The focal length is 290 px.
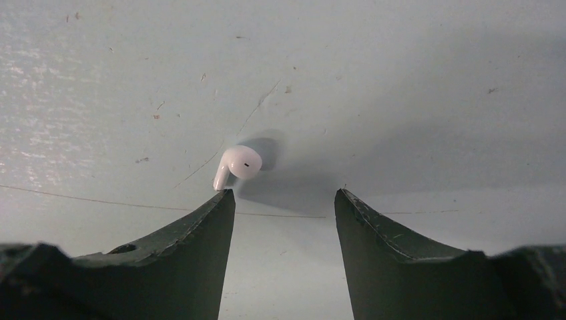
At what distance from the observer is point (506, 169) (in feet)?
0.472

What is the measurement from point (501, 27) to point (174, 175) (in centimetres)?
16.4

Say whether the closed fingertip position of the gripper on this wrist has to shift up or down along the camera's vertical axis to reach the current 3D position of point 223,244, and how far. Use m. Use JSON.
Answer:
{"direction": "down", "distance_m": 0.018}

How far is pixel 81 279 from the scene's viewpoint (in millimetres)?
43

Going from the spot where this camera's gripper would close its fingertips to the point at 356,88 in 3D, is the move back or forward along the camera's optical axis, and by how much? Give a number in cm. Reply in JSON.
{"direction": "back", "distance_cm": 2.1}

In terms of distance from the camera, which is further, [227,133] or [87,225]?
[87,225]

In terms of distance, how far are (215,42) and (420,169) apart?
0.116 metres

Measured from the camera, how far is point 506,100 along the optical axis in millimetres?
128

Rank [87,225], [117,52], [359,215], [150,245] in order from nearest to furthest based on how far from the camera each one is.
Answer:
[150,245] → [359,215] → [117,52] → [87,225]

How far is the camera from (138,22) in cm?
11.9

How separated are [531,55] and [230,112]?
132 millimetres

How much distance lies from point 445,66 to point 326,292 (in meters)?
0.151

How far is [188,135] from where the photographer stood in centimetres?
14.2

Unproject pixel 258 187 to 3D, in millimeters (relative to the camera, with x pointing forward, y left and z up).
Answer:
(154, 14, -14)

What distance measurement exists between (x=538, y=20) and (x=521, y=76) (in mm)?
22

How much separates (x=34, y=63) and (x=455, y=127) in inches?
7.71

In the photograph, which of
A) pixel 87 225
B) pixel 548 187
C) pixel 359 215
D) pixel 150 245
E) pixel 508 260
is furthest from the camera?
pixel 87 225

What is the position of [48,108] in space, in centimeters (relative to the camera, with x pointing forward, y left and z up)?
(13.8, 11.5, 2.6)

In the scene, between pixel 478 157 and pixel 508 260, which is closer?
pixel 508 260

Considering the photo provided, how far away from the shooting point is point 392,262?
70 millimetres

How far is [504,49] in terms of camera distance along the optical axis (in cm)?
11.9

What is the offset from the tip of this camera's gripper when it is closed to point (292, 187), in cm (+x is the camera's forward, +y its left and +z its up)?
(0.4, -0.4, 0.3)

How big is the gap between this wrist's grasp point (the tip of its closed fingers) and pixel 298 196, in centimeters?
1.0

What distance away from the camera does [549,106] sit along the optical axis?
0.422 feet

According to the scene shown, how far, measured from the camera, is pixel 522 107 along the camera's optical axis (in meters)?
0.129

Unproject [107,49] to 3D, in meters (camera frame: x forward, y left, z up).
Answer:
(0.124, 0.078, 0.049)

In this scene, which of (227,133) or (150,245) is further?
(227,133)
